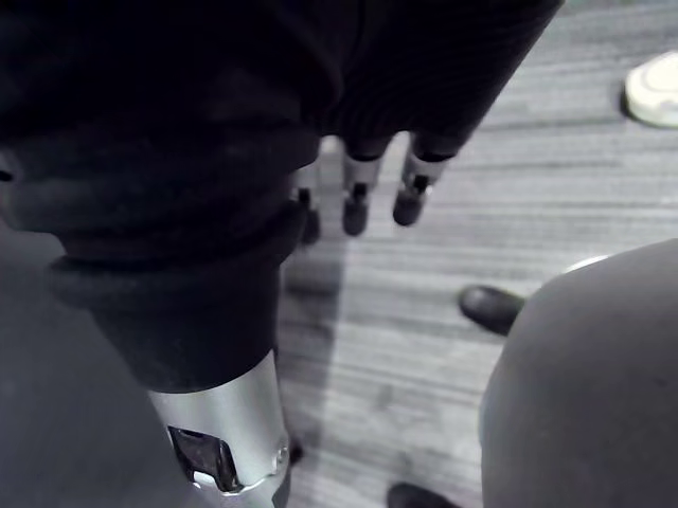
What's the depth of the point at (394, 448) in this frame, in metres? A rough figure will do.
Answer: The camera is 0.55 m from the point at (394, 448).
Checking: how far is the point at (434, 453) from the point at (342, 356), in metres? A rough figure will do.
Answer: Roughly 0.22 m in a straight line.
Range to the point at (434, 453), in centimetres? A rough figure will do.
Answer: Around 52 cm.
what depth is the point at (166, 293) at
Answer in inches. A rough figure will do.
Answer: Close to 2 in.
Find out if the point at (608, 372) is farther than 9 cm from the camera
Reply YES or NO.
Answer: YES
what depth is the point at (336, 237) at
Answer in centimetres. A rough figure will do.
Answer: 63 cm or so.
